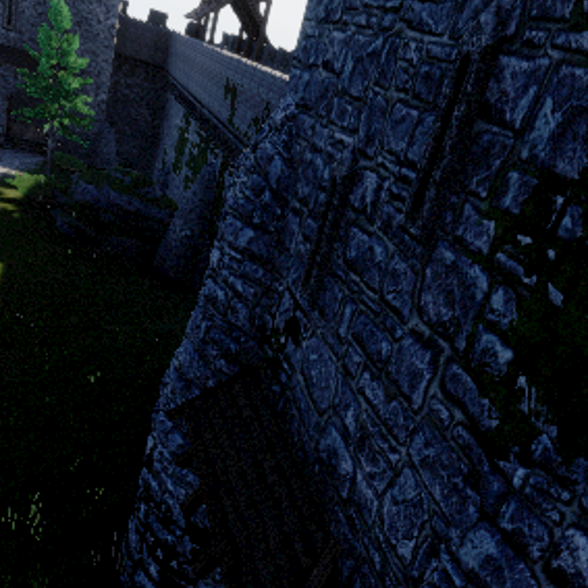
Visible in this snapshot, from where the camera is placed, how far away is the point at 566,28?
526cm

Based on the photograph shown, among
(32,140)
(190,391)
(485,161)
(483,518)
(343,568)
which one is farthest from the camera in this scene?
(32,140)

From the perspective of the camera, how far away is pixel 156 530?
1280cm

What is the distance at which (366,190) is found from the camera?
8.22 metres

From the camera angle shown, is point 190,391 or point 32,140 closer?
point 190,391

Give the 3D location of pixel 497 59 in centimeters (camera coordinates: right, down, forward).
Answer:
(180, -201, 606)

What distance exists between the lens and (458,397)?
5.67 meters

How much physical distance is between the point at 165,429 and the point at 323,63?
721 cm

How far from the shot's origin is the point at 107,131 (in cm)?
5125

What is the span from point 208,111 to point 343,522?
28.7 metres

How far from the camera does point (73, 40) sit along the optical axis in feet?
138

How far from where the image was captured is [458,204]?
20.5ft

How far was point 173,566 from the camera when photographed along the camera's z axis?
41.1 ft

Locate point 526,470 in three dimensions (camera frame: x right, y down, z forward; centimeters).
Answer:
(170, 129, 463)

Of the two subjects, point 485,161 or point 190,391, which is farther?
point 190,391

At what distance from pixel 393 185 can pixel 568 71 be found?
264 centimetres

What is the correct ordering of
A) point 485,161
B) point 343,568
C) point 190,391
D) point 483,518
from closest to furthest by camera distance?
1. point 483,518
2. point 485,161
3. point 343,568
4. point 190,391

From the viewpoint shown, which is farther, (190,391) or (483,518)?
(190,391)

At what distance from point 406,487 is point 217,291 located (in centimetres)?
662

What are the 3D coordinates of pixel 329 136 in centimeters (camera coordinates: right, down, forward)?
(53, -216, 973)

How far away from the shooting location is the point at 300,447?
8.90 meters

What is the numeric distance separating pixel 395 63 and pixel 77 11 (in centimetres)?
4589

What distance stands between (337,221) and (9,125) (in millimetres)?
47938
